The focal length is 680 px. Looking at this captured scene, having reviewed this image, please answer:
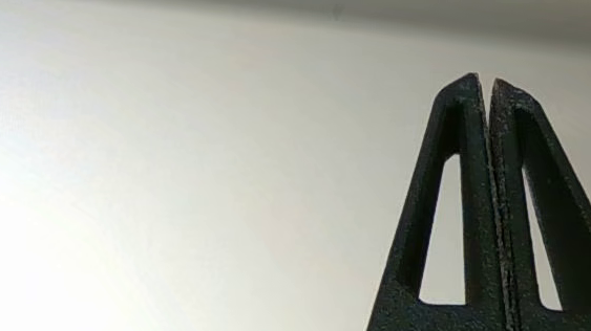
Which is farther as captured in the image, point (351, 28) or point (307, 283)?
point (351, 28)

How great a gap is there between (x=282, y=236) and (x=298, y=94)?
4.12 inches

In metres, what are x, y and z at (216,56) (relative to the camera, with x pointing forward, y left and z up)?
(0.439, 0.047, 0.069)

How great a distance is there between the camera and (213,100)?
1.346ft

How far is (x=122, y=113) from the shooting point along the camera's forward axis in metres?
0.406

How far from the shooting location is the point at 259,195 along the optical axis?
357 millimetres

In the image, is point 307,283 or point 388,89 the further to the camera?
point 388,89

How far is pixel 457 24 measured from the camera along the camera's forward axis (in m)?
0.458

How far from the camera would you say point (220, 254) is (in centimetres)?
33.2

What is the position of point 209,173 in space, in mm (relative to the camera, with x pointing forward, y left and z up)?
(370, 43, -4)

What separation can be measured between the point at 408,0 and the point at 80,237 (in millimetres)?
257

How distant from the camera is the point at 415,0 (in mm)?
461

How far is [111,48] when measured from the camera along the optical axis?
450 mm

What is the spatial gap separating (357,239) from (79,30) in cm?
24.6

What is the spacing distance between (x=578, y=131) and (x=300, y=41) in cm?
18.5

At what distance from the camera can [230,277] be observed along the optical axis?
323 mm

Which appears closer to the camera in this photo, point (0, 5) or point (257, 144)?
point (257, 144)

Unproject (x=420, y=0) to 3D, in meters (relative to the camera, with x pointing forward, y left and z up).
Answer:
(0.460, -0.086, 0.114)

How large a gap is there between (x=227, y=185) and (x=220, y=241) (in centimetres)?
3.6

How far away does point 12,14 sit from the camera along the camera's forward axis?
1.591 ft

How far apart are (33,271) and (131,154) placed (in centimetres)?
7.9
